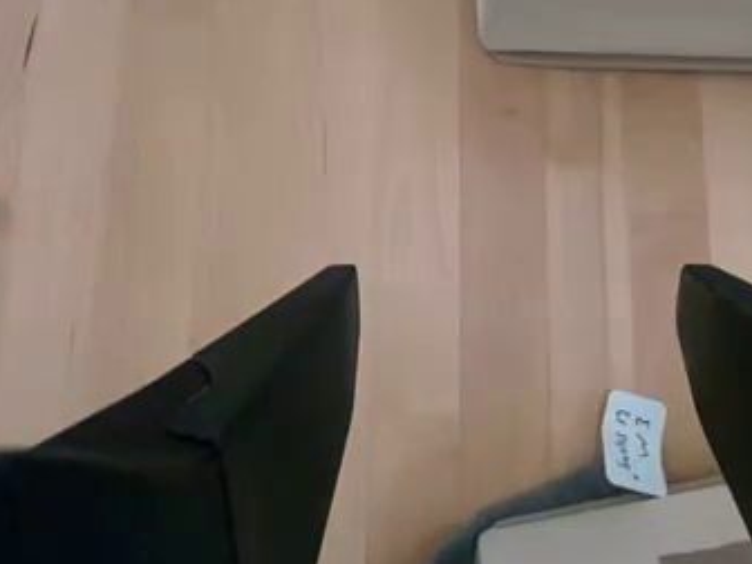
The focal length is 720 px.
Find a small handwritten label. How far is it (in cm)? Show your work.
Position in the image: (634, 439)
Endpoints: (633, 395), (633, 491)
Apparent size = 491 - 395 = 96 px
Real size ~ 4.9 cm
Depth = focal length * real size / apparent size = 720 * 4.9 / 96 = 36.8 cm
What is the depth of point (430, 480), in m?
0.37
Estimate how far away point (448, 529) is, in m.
0.37
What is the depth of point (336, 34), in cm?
42.3
